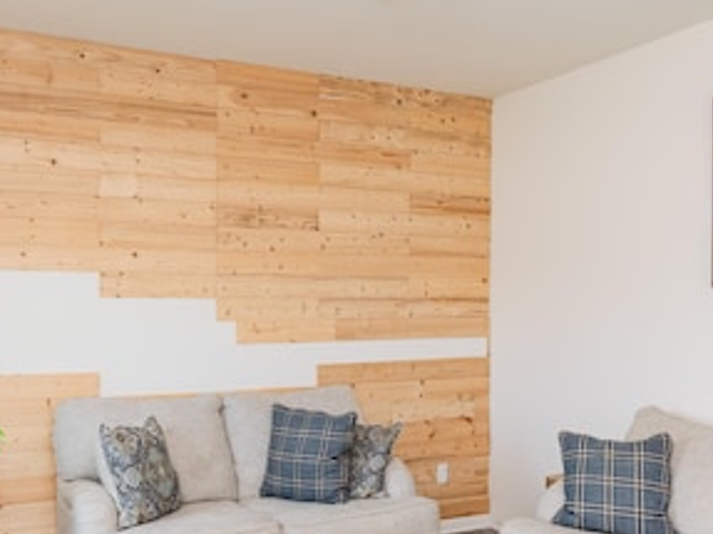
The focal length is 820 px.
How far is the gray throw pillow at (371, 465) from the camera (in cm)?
405.9
